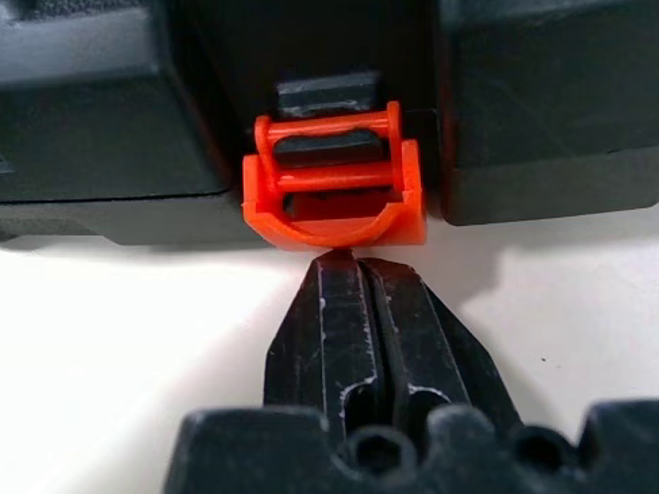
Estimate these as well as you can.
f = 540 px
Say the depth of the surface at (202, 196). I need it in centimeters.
8.6 cm
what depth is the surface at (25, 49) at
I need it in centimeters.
6.8 cm
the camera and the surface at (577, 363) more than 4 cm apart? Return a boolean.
true
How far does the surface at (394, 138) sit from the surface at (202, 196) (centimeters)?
3.2 cm
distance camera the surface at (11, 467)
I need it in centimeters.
11.0 cm
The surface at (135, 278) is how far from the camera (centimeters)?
12.4 cm
